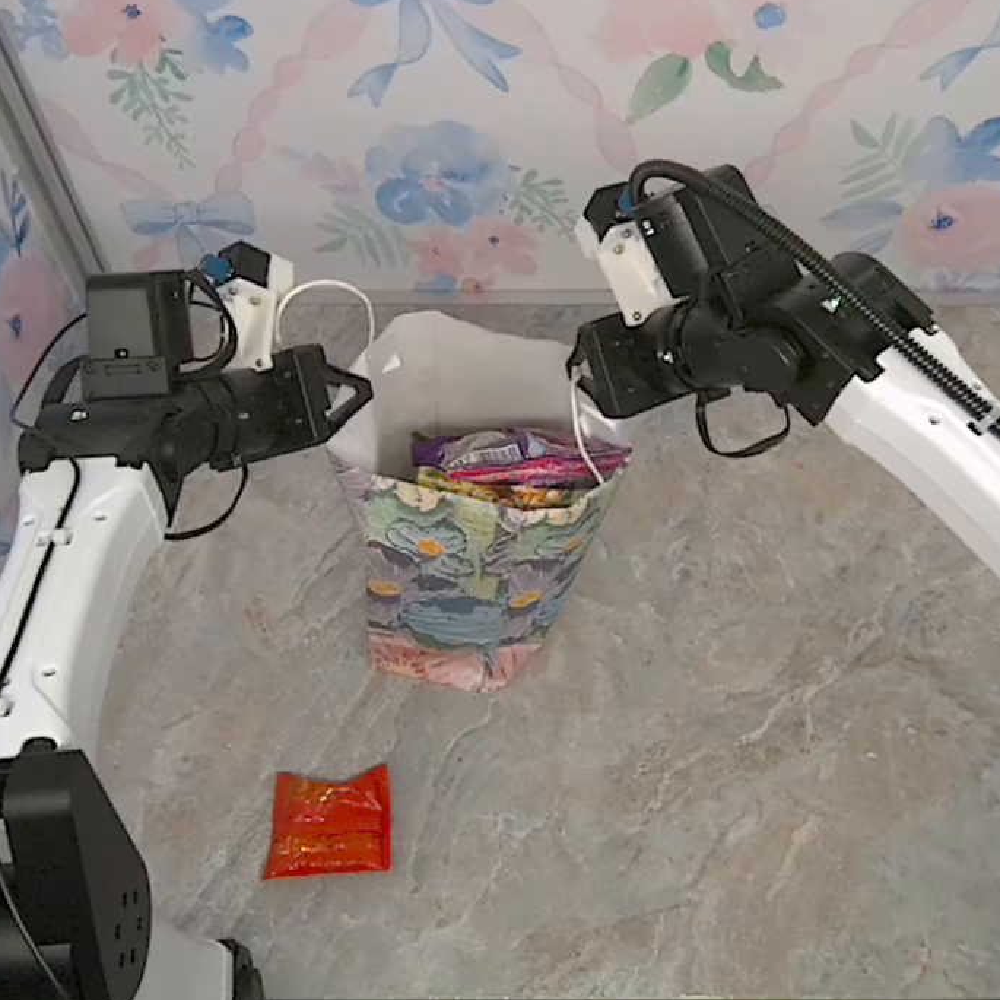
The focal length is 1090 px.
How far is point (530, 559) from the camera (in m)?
0.794
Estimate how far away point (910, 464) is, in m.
0.551
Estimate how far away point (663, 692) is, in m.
0.940
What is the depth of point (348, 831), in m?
0.842
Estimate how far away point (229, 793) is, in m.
0.881
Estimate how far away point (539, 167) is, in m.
1.148
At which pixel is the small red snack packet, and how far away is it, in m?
(317, 827), 0.847 m
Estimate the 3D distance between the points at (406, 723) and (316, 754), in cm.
7.7
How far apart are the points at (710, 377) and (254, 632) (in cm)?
52.7
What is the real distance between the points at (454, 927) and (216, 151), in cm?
77.2
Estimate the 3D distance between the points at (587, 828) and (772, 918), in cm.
15.4
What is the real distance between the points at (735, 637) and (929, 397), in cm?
48.1
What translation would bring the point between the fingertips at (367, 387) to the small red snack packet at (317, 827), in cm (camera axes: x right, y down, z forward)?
-4.2, 34.1, 2.0
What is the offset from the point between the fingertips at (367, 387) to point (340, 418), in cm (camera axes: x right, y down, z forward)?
-1.1, 2.3, -4.2
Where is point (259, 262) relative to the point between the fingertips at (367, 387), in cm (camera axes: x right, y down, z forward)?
-6.3, -8.6, -7.0
